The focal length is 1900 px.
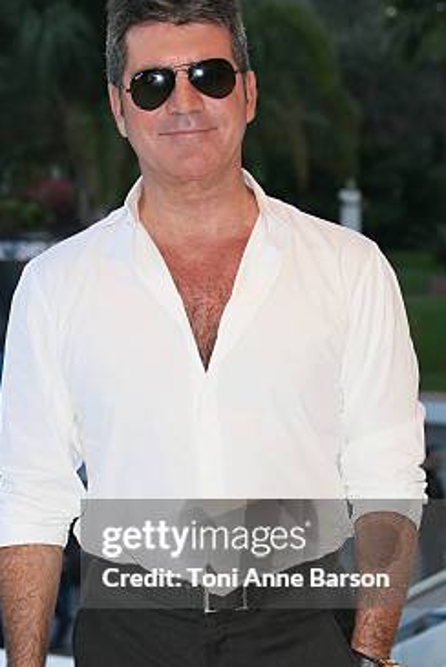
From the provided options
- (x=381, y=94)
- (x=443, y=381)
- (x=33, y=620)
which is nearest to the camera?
(x=33, y=620)

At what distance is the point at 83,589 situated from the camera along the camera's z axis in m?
2.90

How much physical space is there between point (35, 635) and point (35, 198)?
140 ft

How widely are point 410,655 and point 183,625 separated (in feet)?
10.3

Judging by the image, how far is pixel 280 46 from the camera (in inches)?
1396

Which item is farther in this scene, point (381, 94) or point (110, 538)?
point (381, 94)

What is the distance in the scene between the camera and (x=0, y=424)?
2963 mm

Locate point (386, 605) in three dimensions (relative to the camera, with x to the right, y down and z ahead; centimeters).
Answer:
(24, 40, 282)

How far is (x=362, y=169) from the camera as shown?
51724 mm

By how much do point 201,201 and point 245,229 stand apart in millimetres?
84

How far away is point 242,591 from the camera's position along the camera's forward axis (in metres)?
2.81

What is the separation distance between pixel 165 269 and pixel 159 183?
5.5 inches

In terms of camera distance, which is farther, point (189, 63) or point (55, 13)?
point (55, 13)

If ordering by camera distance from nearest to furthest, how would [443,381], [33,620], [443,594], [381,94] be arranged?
[33,620]
[443,594]
[443,381]
[381,94]

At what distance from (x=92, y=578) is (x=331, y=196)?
46.7 meters

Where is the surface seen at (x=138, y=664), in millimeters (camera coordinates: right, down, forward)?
(-126, 490, 2798)

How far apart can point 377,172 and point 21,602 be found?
49072mm

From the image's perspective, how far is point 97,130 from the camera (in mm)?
34925

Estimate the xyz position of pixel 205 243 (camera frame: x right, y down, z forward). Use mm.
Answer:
(-27, -139, 2959)

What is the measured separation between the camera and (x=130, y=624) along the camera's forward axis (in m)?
2.83

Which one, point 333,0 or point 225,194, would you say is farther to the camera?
point 333,0

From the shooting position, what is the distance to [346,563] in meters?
2.88

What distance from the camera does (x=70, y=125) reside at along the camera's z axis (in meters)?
35.4
